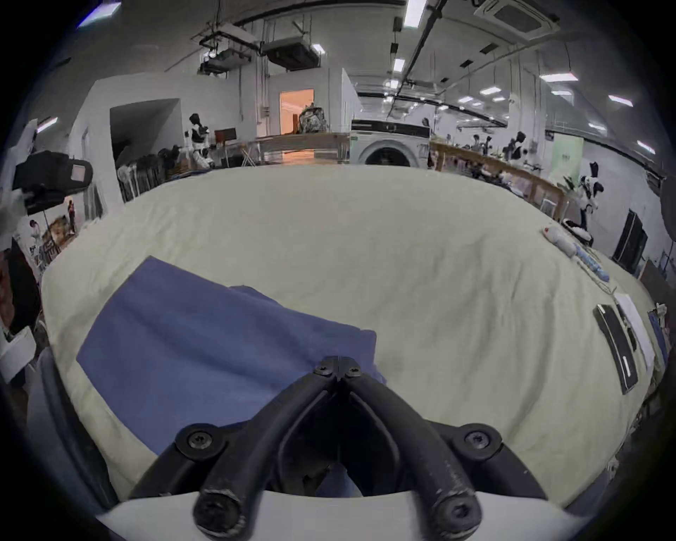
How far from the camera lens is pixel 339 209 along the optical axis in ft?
1.181

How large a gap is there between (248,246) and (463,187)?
75.8cm

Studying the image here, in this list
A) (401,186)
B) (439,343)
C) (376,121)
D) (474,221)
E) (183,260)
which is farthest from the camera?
(376,121)

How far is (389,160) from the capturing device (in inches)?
52.53

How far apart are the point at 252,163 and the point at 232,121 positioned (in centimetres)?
208.8

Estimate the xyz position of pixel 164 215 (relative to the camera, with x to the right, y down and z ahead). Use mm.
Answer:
(-460, -147, 387)

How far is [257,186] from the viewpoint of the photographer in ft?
1.717

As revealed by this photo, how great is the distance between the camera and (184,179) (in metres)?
0.810

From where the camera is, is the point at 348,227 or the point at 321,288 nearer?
the point at 321,288

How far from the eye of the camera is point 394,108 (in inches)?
230.40

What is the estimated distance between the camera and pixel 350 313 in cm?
17.6

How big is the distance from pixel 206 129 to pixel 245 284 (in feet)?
14.093

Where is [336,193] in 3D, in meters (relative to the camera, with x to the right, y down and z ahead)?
(-0.003, -0.182, 0.449)

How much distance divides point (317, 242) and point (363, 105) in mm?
8721

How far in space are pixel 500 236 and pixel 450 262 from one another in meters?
0.183

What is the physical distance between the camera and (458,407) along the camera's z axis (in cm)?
10.2

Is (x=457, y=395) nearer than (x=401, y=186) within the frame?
Yes

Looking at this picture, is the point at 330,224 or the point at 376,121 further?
the point at 376,121

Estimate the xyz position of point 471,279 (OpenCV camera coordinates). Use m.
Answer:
(0.160, 0.011, 0.206)

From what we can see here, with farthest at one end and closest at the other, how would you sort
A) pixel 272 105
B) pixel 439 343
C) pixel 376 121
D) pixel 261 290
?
pixel 272 105
pixel 376 121
pixel 261 290
pixel 439 343

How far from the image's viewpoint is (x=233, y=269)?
221 mm

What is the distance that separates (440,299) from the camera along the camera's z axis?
0.185 metres

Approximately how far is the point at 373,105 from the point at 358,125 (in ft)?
24.053
